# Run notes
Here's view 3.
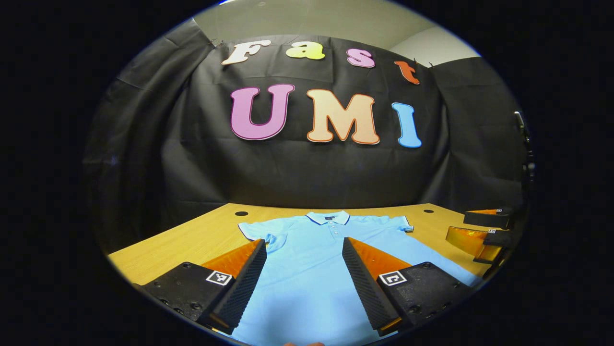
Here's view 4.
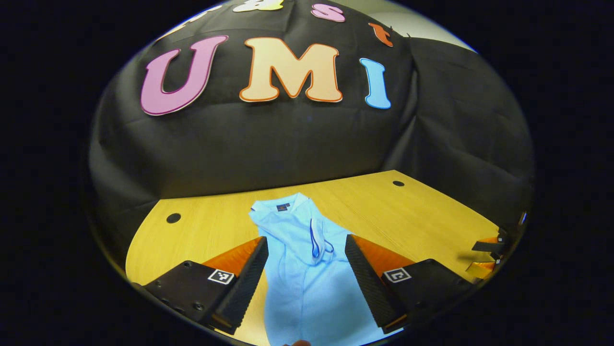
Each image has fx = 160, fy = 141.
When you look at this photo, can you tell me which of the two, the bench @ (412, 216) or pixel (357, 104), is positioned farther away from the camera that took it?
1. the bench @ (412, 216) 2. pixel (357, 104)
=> 2
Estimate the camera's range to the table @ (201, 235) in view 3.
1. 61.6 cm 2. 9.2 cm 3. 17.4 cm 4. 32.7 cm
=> 4
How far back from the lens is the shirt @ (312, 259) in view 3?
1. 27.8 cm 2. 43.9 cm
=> 1
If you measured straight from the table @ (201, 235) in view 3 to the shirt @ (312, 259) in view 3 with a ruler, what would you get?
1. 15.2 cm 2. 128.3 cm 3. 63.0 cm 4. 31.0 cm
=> 4
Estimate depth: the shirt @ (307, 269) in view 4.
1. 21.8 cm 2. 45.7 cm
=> 1
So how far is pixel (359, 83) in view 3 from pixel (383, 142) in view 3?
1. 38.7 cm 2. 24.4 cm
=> 1
